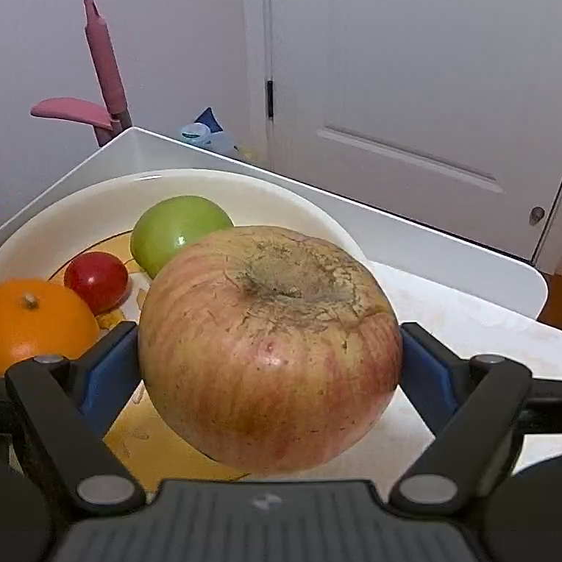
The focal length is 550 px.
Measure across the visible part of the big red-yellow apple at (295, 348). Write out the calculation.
Physical span ≈ 5.9 cm
Edges: (140, 357), (401, 343)
Span in pixels = √((401 − 140)² + (357 − 343)²) = 261 px
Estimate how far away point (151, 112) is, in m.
1.122
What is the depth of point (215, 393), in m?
0.107
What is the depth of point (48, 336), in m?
0.203
